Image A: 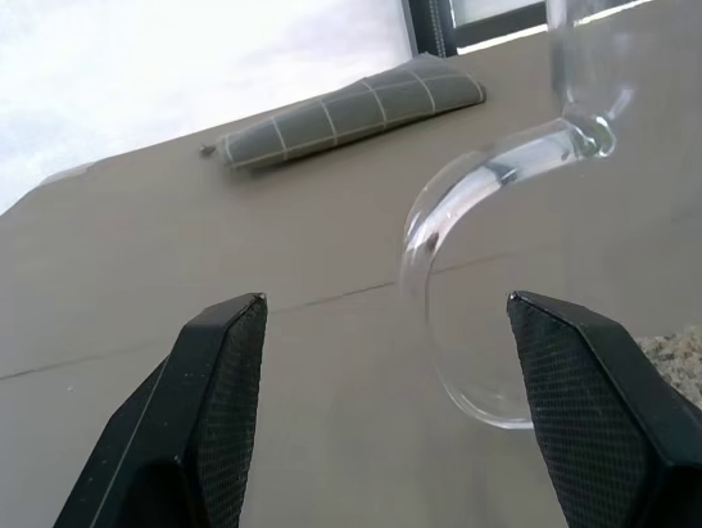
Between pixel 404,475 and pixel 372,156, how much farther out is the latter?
approx. 227 millimetres
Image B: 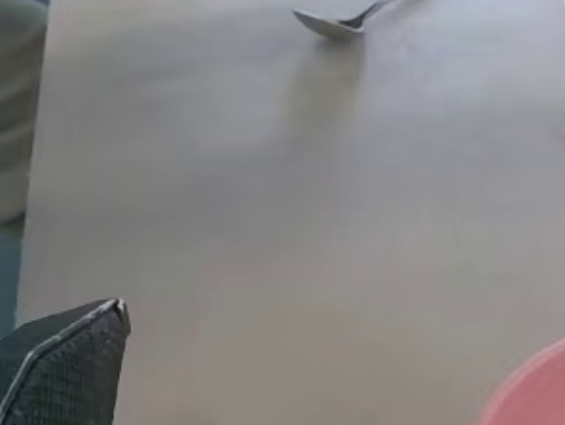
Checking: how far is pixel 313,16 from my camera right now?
approx. 459 millimetres
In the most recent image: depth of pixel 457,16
approx. 466 millimetres
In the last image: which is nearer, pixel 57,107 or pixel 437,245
pixel 437,245
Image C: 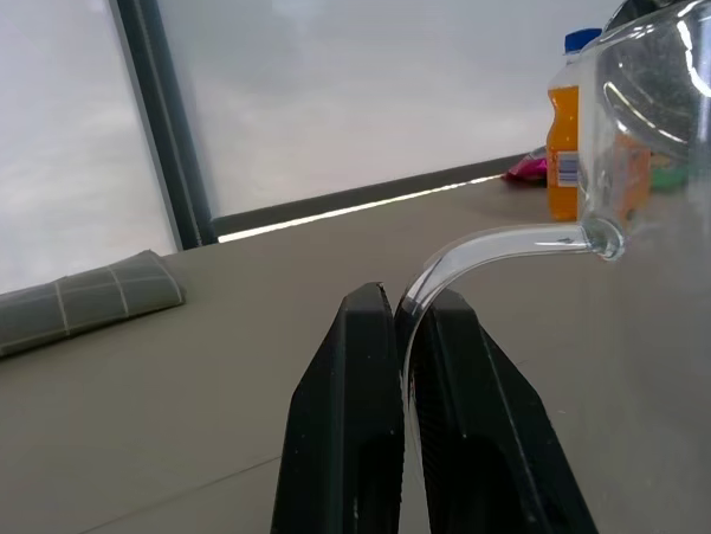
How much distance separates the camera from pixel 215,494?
approx. 167 millimetres
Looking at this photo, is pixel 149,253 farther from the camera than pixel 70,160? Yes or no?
no
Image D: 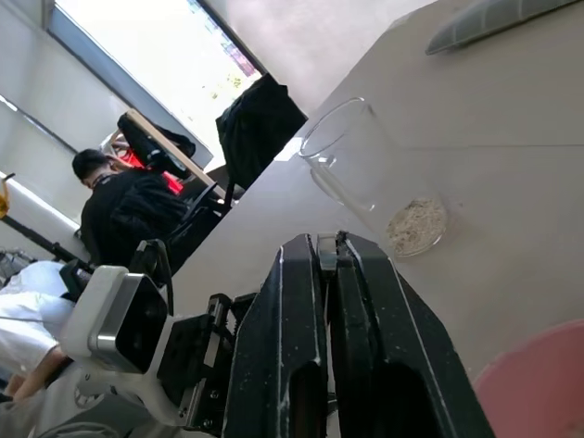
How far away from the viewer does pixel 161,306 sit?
approx. 209 millimetres
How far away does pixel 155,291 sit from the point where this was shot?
approx. 202 millimetres
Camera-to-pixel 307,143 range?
approx. 299 millimetres
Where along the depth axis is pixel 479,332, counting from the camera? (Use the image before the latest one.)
approx. 75 millimetres
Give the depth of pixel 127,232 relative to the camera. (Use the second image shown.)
approx. 342 millimetres
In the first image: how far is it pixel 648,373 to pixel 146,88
approx. 775 millimetres
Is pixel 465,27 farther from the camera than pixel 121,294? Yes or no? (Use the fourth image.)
yes
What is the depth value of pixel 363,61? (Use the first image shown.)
approx. 733 millimetres
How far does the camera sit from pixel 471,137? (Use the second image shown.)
approx. 372 millimetres
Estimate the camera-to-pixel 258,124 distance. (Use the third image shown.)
approx. 717 millimetres
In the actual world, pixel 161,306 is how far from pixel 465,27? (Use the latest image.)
approx. 494 millimetres
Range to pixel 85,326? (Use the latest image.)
approx. 170 millimetres
